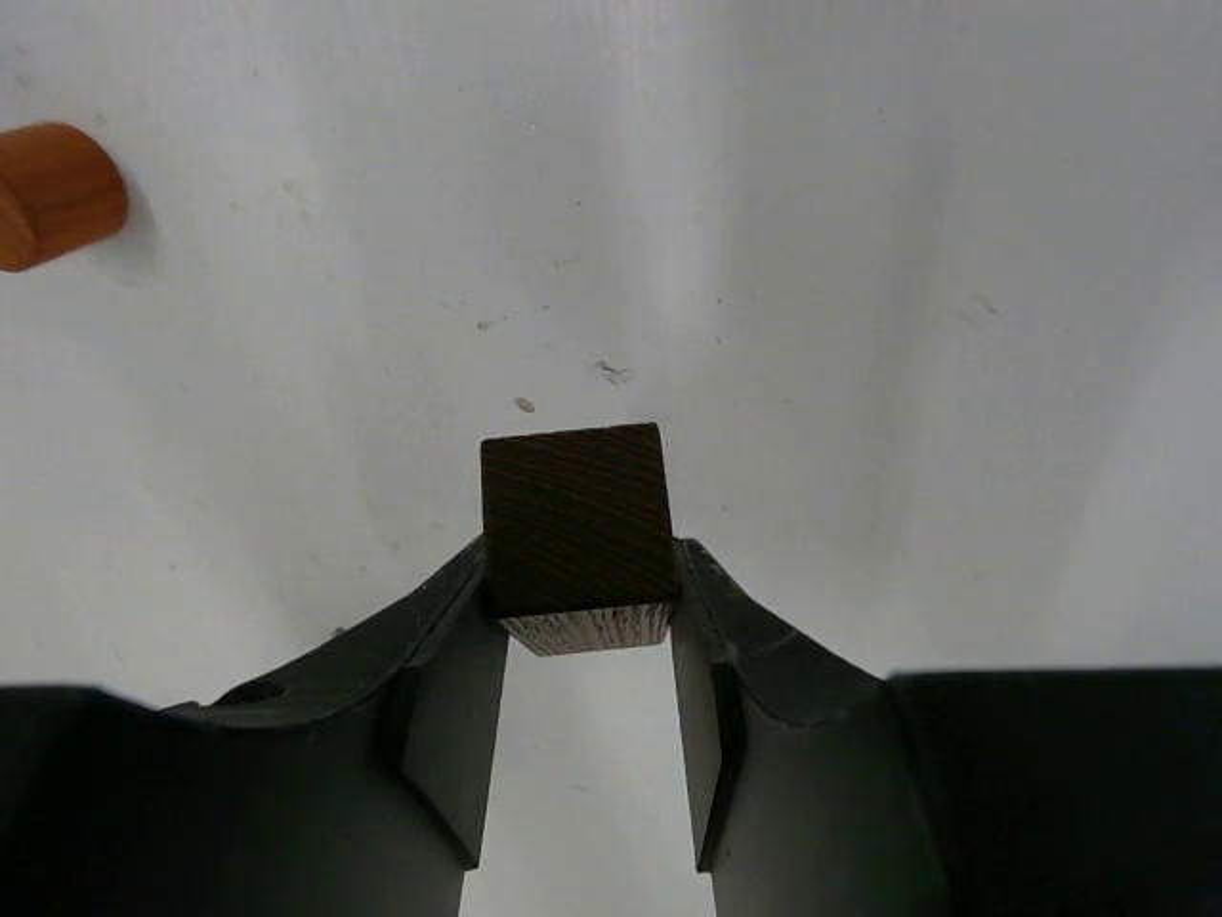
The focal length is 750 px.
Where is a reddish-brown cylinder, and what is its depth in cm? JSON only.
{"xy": [54, 191], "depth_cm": 17.6}
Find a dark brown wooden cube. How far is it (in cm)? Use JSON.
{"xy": [577, 520], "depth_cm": 11.9}
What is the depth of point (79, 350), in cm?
22.8
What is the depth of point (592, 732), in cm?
28.1
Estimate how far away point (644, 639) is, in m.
0.148
